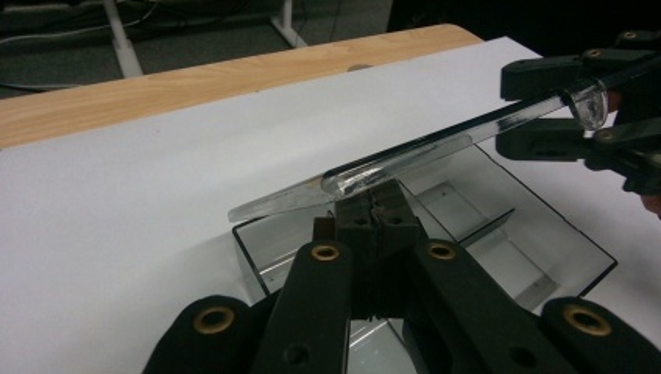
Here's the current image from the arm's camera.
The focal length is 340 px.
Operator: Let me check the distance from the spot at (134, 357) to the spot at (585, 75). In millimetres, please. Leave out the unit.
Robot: 289
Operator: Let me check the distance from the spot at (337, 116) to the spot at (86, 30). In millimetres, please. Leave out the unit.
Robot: 1726
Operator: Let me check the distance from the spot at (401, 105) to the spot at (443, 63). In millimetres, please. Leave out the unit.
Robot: 125
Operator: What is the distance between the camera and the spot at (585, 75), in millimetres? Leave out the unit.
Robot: 194
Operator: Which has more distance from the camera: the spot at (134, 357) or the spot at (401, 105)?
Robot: spot at (401, 105)
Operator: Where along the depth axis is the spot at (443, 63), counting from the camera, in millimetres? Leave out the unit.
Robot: 424
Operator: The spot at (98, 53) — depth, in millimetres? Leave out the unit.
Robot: 1409
